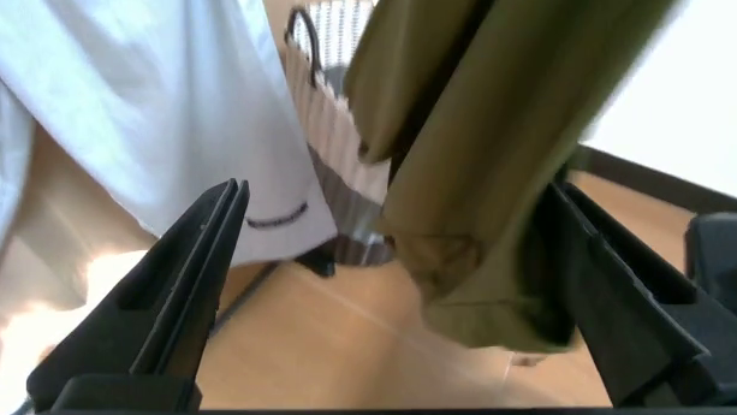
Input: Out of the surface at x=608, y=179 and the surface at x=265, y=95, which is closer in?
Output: The surface at x=265, y=95.
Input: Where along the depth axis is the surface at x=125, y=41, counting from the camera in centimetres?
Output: 39 centimeters.
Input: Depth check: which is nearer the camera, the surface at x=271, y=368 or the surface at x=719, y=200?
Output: The surface at x=271, y=368.
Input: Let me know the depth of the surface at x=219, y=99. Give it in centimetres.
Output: 46 centimeters.
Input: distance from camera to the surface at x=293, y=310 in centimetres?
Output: 88 centimeters.
